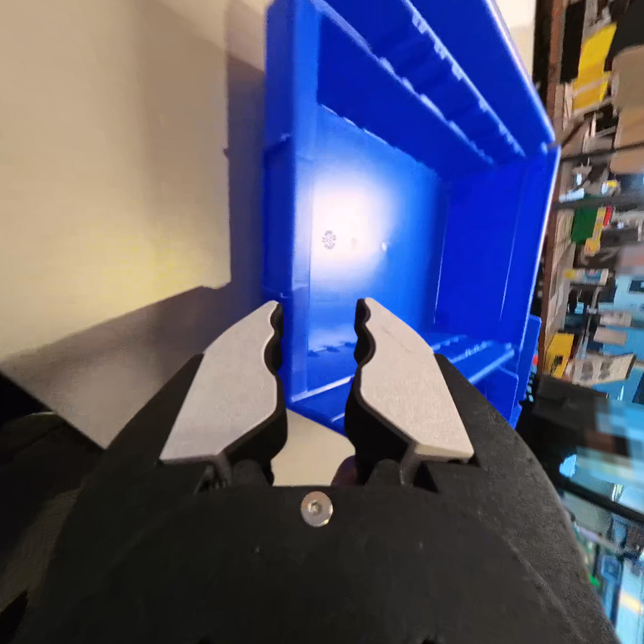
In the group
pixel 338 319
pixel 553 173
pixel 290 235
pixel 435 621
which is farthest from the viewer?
pixel 553 173

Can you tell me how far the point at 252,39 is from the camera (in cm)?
15.6

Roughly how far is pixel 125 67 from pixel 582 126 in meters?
2.211

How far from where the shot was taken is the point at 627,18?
1301 millimetres

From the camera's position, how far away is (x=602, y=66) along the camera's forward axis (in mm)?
1219

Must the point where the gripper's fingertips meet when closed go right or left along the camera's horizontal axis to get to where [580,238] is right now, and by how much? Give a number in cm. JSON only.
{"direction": "right", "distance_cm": 165.0}

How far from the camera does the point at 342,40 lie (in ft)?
0.460

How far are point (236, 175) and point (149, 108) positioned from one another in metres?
0.048

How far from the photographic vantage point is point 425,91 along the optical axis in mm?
181

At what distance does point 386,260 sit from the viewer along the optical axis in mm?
267

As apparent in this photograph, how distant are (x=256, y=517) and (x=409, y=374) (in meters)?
0.056

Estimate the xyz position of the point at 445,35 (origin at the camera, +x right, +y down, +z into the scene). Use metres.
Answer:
(0.066, -0.154, 0.145)

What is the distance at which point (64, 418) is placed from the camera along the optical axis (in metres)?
0.131

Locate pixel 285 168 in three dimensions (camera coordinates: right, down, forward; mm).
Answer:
(-17, -73, 128)

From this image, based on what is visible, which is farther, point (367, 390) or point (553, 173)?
point (553, 173)

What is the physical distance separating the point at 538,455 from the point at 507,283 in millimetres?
2066

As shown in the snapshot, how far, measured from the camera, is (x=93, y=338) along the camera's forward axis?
131 millimetres

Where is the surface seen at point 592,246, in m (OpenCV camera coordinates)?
(1.709, -0.477, 1.705)

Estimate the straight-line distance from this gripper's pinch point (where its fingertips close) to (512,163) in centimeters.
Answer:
28.5

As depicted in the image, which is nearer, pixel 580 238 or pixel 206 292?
pixel 206 292

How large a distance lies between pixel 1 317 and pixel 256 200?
13.4 cm

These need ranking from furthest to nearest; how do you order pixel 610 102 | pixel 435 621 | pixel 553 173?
pixel 610 102 > pixel 553 173 > pixel 435 621

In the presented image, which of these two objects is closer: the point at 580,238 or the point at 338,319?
the point at 338,319

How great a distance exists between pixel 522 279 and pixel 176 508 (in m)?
0.346

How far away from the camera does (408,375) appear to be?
8.4 cm

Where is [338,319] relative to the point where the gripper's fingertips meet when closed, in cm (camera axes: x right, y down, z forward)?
(1.5, 0.7, 9.0)

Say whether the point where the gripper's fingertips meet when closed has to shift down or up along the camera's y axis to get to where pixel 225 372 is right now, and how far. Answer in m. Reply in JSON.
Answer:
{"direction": "down", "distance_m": 0.025}
